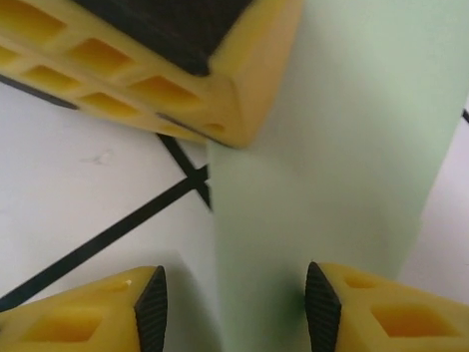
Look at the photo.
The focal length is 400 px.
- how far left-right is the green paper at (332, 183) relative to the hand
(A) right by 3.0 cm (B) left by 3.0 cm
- A
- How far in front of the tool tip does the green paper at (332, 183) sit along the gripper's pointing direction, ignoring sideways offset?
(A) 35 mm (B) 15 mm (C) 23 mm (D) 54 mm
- A
